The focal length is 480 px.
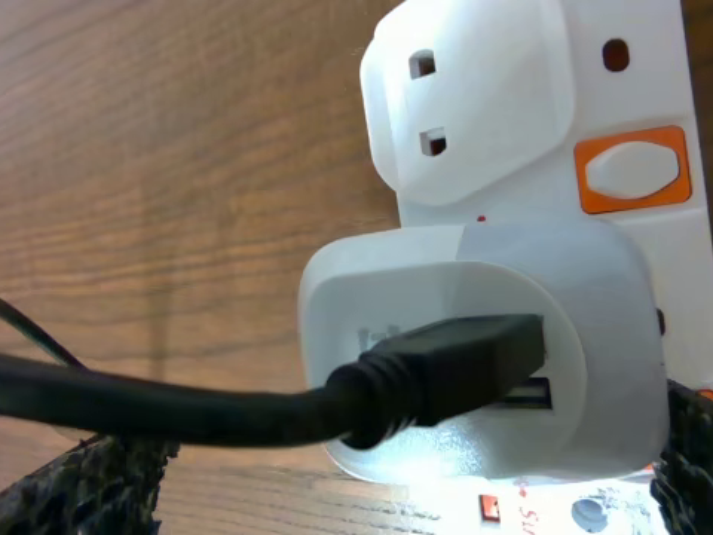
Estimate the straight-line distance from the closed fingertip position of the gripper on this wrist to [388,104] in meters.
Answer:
0.08

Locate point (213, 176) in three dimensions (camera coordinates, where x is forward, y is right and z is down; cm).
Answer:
(18.6, -5.4, -3.5)

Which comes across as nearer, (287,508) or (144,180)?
(287,508)

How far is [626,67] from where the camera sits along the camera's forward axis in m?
0.09

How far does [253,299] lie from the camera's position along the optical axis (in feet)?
0.59

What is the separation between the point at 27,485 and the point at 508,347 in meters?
0.07

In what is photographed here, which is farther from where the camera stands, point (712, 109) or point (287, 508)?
point (287, 508)

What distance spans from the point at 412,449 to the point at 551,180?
61 millimetres

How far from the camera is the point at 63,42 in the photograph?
22.7 centimetres

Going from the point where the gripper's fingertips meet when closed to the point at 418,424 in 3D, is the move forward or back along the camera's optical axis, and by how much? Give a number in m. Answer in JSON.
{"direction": "back", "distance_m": 0.045}

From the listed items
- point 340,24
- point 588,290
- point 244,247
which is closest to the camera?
point 588,290

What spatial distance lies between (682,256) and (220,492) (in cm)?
18.7

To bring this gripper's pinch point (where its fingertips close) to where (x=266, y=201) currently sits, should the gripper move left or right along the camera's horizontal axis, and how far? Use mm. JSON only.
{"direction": "left", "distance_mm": 37}

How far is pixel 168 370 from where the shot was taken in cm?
20.9

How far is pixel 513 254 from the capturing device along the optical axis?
0.08 m

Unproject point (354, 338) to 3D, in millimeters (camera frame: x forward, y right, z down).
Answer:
(91, 0, 13)

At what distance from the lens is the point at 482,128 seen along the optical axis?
0.10 m

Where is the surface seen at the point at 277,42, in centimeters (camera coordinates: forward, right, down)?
(16.6, -2.7, -7.7)

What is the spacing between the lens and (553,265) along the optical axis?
0.242 feet

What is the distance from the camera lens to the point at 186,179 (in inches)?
7.60

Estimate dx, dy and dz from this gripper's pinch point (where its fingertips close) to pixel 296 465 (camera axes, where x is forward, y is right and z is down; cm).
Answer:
(8.3, -2.7, 3.8)

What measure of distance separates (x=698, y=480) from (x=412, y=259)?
0.06 m

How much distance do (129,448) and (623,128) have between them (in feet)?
0.36

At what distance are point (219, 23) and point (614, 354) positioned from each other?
17.3 cm

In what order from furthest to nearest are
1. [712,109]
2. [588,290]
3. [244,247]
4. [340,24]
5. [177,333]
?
[177,333] > [244,247] > [340,24] > [712,109] > [588,290]

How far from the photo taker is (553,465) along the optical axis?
0.07 metres

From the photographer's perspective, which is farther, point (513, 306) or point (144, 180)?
point (144, 180)
